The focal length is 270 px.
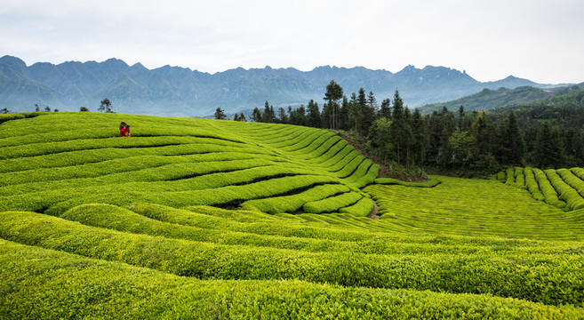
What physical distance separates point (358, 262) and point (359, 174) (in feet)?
202

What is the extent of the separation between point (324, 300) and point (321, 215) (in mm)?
24952

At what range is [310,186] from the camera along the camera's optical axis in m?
44.1

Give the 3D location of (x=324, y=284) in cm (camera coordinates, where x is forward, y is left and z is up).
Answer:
(893, -110, -417)

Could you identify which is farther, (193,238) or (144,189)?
(144,189)

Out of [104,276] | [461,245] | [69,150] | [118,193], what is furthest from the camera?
[69,150]

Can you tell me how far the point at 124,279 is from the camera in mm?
9539

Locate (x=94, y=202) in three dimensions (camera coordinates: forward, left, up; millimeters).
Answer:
(22422, 16646, -3562)

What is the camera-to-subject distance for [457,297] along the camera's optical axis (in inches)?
296

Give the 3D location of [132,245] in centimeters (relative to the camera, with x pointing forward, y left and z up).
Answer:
(1322, 791, -427)

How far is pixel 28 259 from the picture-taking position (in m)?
11.1

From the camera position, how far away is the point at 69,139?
36125 mm

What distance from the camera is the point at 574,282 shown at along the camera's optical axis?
27.0 ft

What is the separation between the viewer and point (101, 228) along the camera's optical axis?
16156 mm

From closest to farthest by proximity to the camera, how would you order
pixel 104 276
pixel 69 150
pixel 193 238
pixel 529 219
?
1. pixel 104 276
2. pixel 193 238
3. pixel 69 150
4. pixel 529 219

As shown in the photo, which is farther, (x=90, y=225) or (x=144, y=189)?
(x=144, y=189)

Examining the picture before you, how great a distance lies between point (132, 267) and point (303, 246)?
773 cm

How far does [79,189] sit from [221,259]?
2113cm

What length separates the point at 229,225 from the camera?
18.3m

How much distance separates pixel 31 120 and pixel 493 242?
58.6m

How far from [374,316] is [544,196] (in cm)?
7257

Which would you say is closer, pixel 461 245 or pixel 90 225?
pixel 461 245

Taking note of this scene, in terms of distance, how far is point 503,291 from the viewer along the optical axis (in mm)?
8641
